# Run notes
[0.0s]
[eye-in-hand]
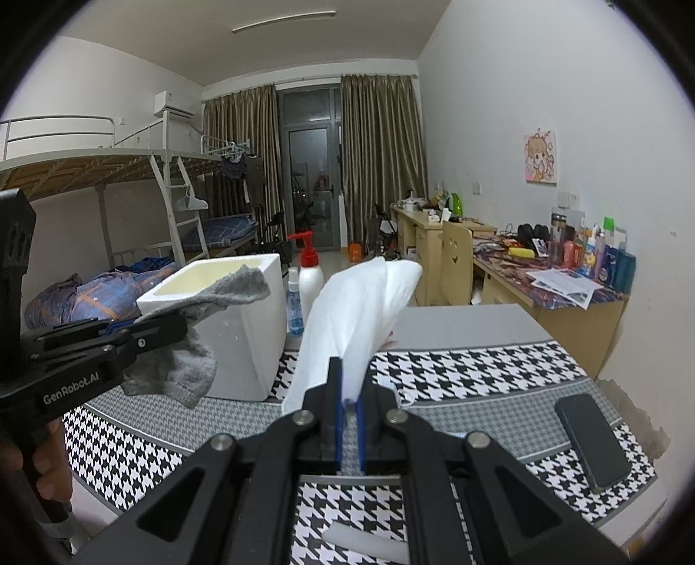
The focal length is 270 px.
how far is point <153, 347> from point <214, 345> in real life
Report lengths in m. 0.18 metres.
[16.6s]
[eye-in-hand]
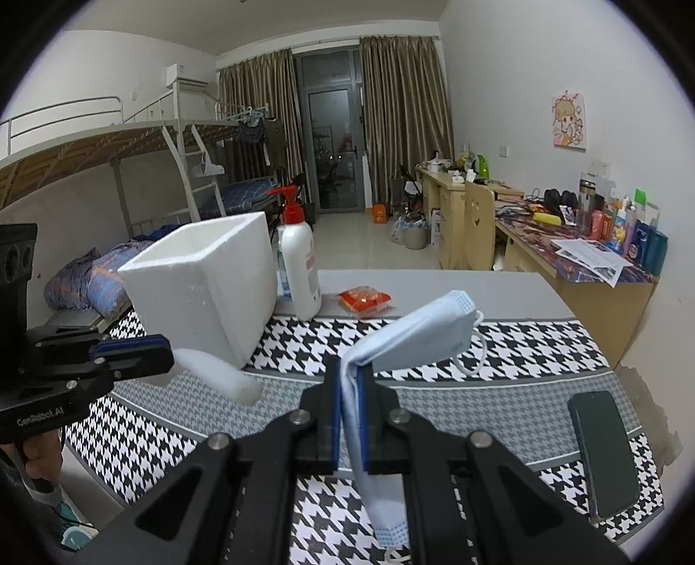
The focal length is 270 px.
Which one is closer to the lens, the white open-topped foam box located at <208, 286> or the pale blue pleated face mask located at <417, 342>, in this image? The pale blue pleated face mask.
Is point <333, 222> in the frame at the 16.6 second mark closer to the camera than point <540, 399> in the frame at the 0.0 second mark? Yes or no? No.
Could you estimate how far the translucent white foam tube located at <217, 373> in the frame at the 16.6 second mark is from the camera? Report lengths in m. 0.12 metres.
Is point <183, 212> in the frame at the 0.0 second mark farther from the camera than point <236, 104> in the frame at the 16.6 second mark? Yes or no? No.
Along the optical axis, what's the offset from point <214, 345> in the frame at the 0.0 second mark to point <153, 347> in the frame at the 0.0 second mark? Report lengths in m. -0.17 metres.
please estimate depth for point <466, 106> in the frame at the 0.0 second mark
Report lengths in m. 1.78 metres.
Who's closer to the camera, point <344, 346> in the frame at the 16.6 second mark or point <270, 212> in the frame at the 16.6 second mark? Point <344, 346> in the frame at the 16.6 second mark.
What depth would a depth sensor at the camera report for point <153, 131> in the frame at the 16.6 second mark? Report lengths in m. 1.30 metres.
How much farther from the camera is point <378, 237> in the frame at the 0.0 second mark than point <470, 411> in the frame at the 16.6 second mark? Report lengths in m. 3.09 metres.
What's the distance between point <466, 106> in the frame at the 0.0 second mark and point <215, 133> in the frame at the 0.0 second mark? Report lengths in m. 3.54 metres.
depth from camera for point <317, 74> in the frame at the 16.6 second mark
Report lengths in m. 2.86 metres.
